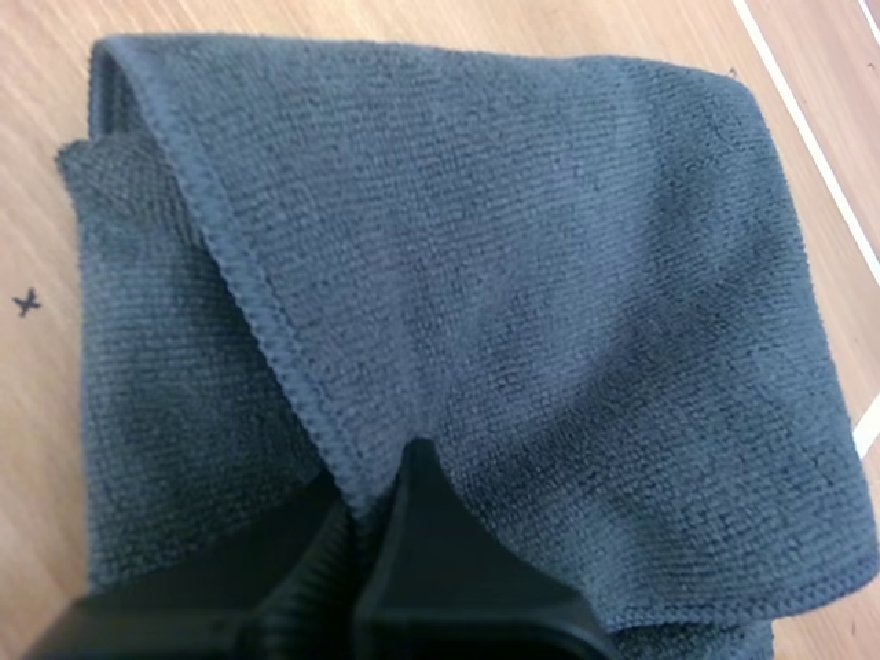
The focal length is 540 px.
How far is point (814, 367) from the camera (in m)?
0.14
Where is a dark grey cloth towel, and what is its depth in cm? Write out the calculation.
Pixel: (552, 275)
Endpoints: (83, 325), (834, 371)
Span in the image = √((834 - 83)² + (371 - 325)²) = 752 px
Physical span ≈ 17.6 cm
Depth = focal length × physical span / span in the image = 540 × 17.6 / 752 = 12.6 cm
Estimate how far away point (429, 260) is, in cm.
11.7
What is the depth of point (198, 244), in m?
0.10
